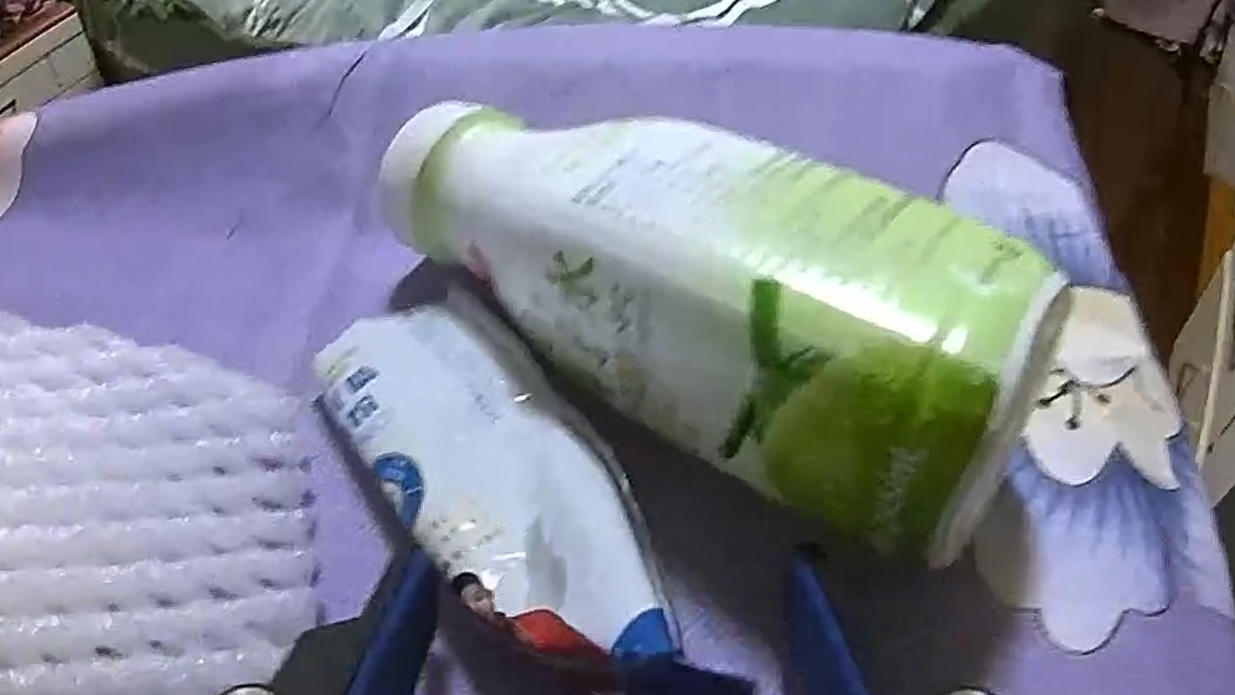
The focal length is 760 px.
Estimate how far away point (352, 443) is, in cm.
16.1
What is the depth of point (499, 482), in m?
0.127
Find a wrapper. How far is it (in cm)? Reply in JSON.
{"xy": [491, 504], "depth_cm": 12.4}
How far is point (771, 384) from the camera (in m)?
0.112
